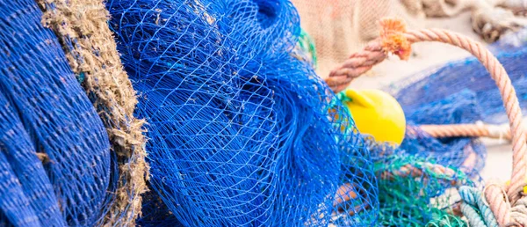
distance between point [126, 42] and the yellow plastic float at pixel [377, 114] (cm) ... 55
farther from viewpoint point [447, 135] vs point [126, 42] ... point [447, 135]
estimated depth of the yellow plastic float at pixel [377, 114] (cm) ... 150
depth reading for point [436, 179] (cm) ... 142
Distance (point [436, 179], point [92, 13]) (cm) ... 70
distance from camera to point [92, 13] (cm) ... 104
